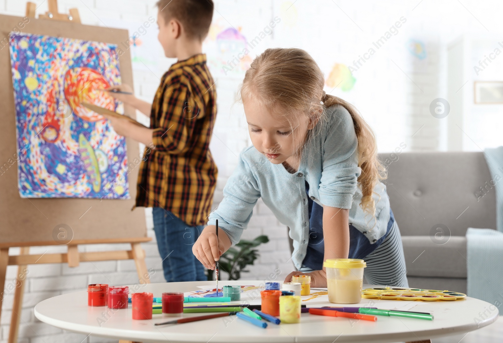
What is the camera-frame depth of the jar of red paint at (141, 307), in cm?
177.4
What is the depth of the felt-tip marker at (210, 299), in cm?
191.5
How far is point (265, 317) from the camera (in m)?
1.749
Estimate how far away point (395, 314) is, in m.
1.788
